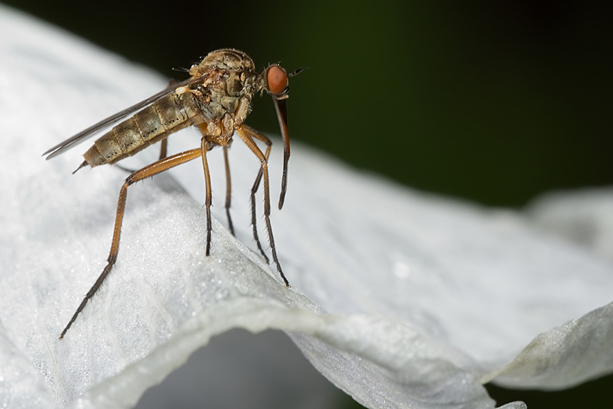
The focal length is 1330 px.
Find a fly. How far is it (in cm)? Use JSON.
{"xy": [213, 121], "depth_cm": 5.0}
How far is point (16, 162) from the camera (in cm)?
4.7
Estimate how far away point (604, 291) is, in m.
0.06
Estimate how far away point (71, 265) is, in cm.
4.3
